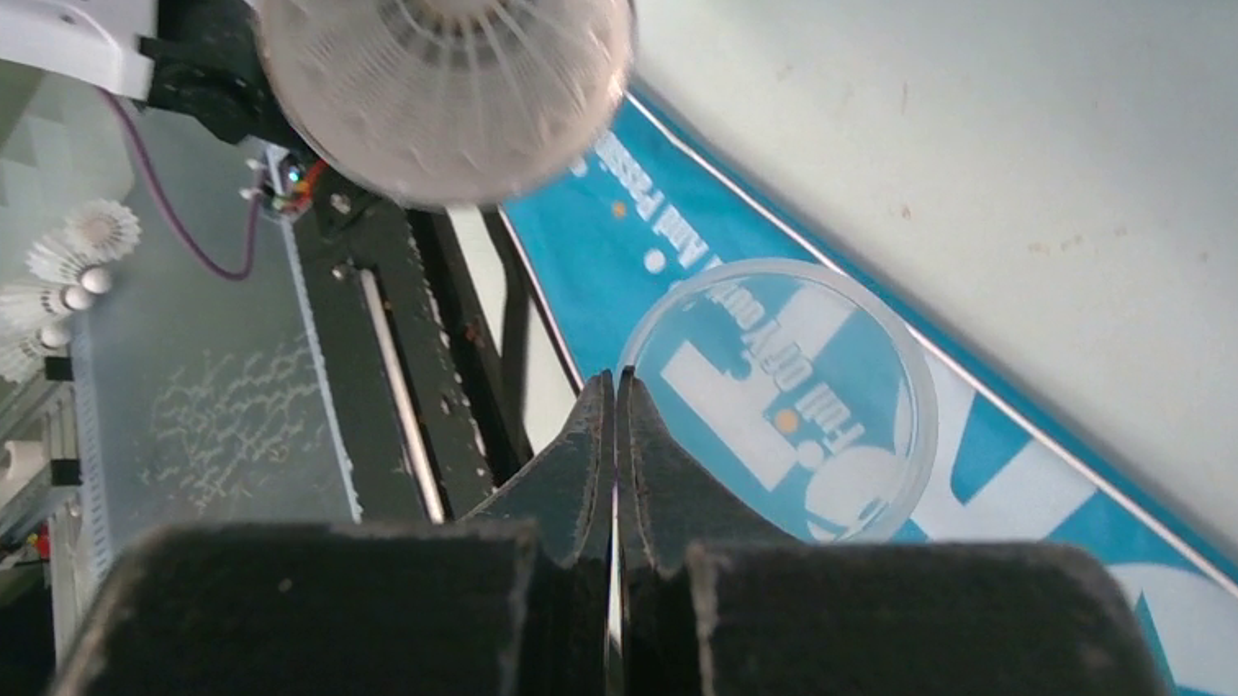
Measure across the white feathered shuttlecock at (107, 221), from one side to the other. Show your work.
Physical span ≈ 5.9 cm
Opposite edges: (88, 253), (119, 204)
Apparent span = √((119 - 88)² + (253 - 204)²) = 58 px
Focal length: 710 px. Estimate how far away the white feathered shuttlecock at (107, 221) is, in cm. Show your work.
Depth = focal length · physical span / apparent span = 710 · 5.9 / 58 = 72.2 cm
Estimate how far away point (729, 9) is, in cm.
40.4
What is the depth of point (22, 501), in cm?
74.4
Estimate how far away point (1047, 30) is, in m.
0.315
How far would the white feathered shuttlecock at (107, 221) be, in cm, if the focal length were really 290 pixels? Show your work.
Depth = focal length · physical span / apparent span = 290 · 5.9 / 58 = 29.5 cm
